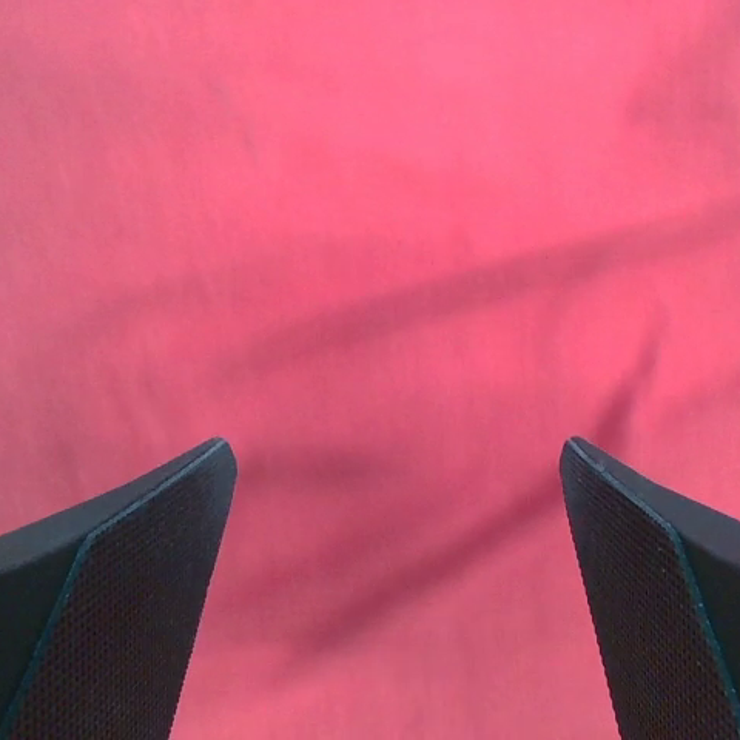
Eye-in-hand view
Prompt: How far in front of the tool tip does the cloth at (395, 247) sit along the tool axis, ignoring sideways offset, in inches?
Response: 4.2 in

